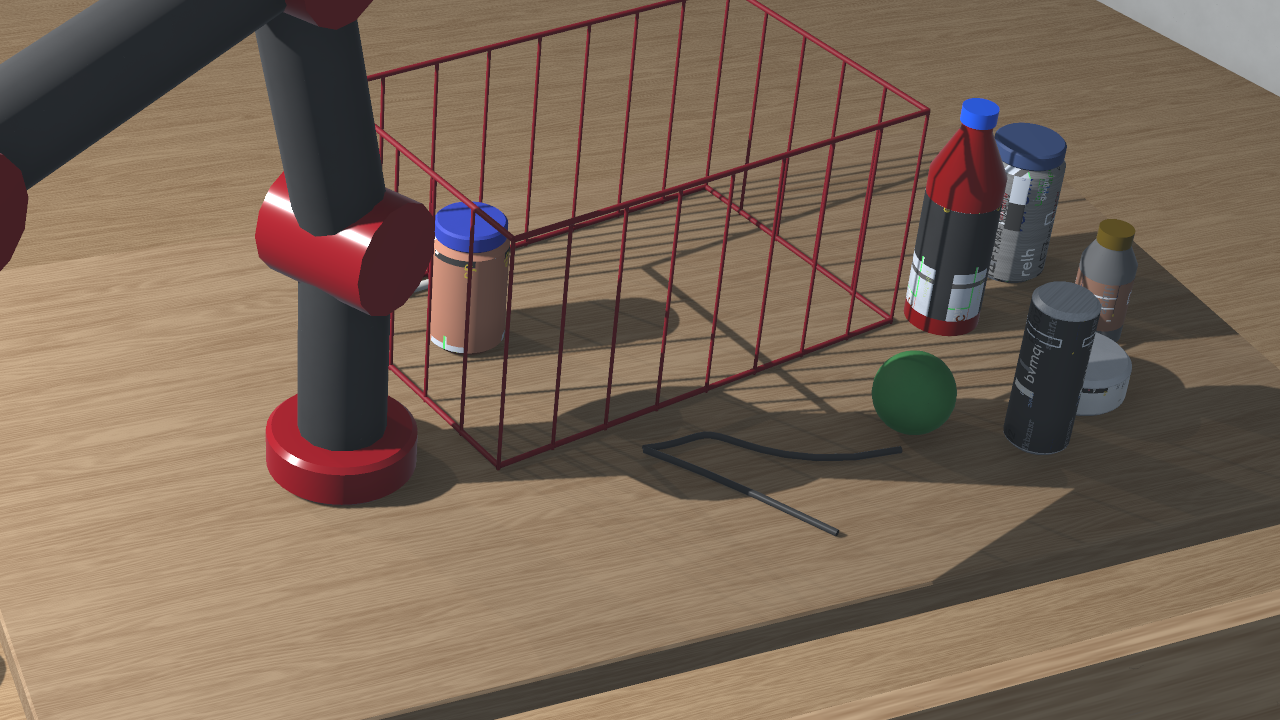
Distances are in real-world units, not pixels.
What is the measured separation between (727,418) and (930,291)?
9.03 inches

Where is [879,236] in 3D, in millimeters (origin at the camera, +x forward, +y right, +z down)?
(2076, 215, -111)

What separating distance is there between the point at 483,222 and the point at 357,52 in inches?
13.48

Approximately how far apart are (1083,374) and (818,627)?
1.021 ft

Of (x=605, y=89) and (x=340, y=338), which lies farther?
(x=605, y=89)

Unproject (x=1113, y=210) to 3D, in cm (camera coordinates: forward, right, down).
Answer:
(395.9, 81.2, -25.6)

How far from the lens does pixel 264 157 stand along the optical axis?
12.644 feet

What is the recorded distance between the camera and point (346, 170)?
153.8 cm

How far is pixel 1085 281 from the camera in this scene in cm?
193.4

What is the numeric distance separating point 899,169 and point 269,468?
751 mm

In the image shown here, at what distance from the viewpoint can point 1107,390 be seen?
1854 mm

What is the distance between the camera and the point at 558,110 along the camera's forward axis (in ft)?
13.387

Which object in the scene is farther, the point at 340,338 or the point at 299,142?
the point at 340,338

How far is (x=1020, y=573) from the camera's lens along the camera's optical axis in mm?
1713

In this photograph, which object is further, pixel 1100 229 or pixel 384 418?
pixel 1100 229

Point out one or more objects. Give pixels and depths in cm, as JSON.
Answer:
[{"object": "bottle", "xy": [1110, 273], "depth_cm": 191.8}, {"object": "can", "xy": [1051, 367], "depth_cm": 176.8}]

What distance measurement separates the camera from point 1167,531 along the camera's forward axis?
1.761 metres

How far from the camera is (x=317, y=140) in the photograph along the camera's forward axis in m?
1.514
